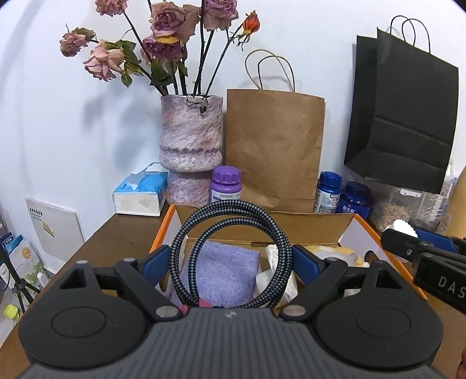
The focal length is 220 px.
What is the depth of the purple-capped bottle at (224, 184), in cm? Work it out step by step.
Actual size ≈ 5.8 cm
Endpoints: (211, 184), (241, 184)
Size in pixels = 241 − 211 = 30 px
Depth = focal length × actual size ÷ size in pixels = 220 × 5.8 ÷ 30 = 42.5 cm
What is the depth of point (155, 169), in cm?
51.7
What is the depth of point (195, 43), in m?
0.411
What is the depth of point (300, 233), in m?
0.369
